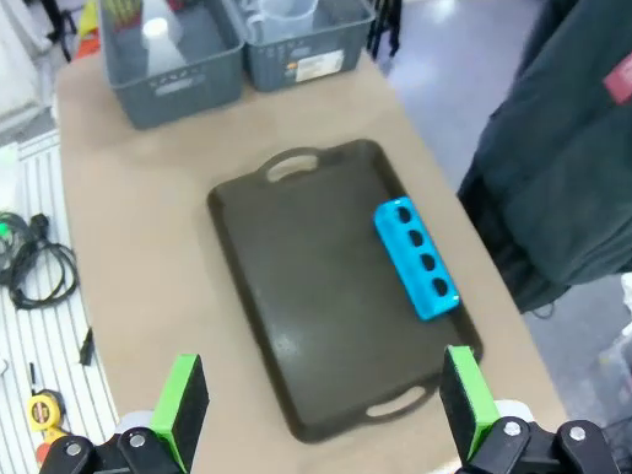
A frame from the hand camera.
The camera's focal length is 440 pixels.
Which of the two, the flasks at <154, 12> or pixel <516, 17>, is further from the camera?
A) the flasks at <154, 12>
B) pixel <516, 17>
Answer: B
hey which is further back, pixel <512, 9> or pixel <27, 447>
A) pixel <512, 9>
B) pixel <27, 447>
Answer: A
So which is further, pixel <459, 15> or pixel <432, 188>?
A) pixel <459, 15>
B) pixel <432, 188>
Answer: A
